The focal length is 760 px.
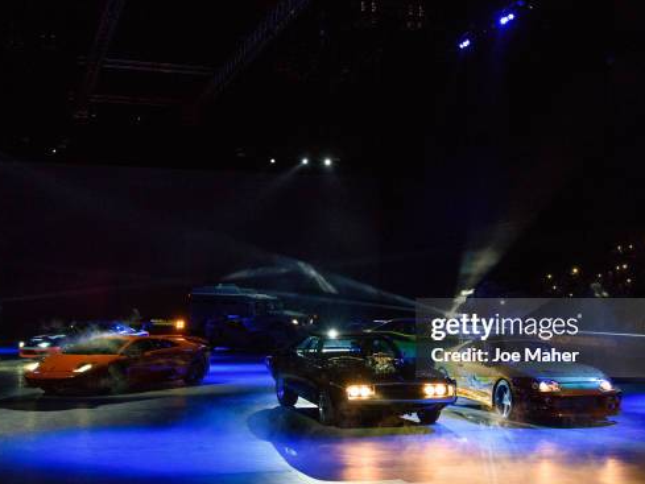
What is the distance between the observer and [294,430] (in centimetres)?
1084

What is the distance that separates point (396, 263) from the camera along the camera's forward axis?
112 feet

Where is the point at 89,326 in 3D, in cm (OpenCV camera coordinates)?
(-712, 258, 2343)

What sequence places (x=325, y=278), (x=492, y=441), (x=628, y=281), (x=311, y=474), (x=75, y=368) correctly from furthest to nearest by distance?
(x=325, y=278), (x=628, y=281), (x=75, y=368), (x=492, y=441), (x=311, y=474)

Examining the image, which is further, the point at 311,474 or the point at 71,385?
the point at 71,385

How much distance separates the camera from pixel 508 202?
93.8 ft

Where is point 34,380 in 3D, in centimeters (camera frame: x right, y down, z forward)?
(-532, 256, 1422)

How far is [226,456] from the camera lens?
8.86 meters

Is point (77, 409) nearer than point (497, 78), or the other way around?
point (77, 409)

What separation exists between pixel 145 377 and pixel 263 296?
1498 cm

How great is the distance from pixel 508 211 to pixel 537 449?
803 inches

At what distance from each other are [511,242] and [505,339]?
18.3 meters

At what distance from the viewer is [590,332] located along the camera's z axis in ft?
88.4

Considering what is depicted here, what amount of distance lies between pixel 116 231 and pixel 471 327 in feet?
55.7

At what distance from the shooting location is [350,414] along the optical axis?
10.7 meters

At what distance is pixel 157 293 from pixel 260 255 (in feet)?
15.4

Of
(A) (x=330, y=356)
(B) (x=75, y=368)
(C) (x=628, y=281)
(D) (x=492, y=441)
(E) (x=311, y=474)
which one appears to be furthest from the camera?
(C) (x=628, y=281)

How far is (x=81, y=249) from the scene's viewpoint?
105ft

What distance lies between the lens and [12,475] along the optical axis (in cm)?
785

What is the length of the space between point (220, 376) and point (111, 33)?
8.44 metres

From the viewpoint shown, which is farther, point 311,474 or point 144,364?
point 144,364

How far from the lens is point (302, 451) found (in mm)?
9250

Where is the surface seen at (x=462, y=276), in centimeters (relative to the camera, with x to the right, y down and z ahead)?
(592, 145, 3206)
